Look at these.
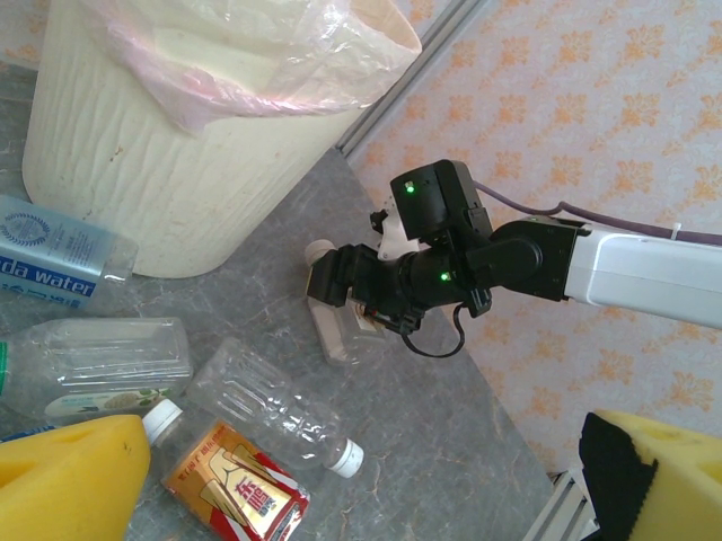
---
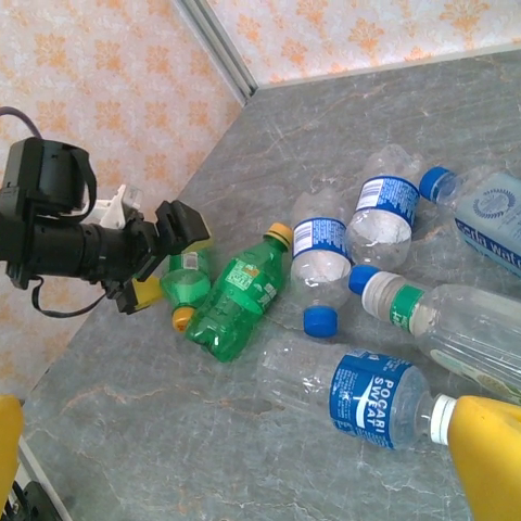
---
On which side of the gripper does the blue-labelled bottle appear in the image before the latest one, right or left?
left
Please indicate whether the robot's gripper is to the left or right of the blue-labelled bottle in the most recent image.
left
